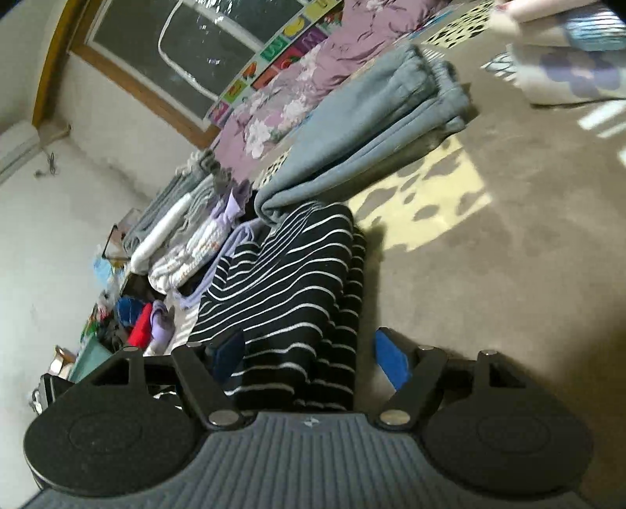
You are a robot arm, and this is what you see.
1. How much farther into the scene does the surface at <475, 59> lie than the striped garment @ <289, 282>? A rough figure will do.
Roughly 85mm farther from the camera.
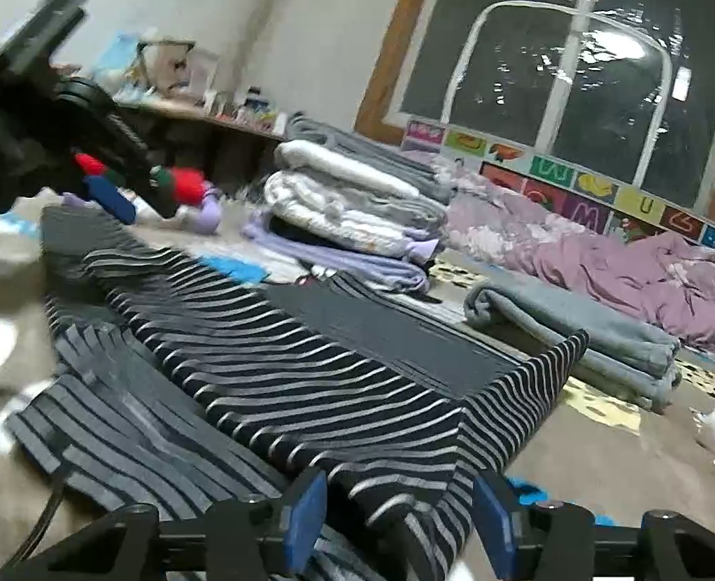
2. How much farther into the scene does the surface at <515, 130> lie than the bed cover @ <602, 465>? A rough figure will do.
Roughly 1540mm farther from the camera.
